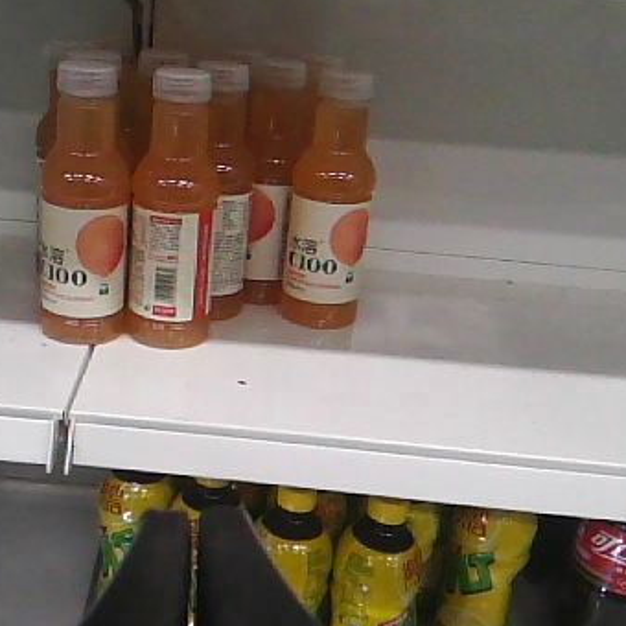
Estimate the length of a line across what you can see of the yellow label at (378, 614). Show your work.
Actual span: about 5.5 cm
Opposite edges: (333, 605), (405, 620)
Span in the image = sqrt((405 - 333)^2 + (620 - 605)^2) = 74 px
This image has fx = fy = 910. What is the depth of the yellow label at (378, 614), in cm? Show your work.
Depth = focal length * actual span / span in the image = 910 * 5.5 / 74 = 67.6 cm
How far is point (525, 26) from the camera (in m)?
0.786
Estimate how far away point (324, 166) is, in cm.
69.6
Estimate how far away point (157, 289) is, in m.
0.665
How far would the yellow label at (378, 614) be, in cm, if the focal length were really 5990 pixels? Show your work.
Depth = focal length * actual span / span in the image = 5990 * 5.5 / 74 = 445.2 cm
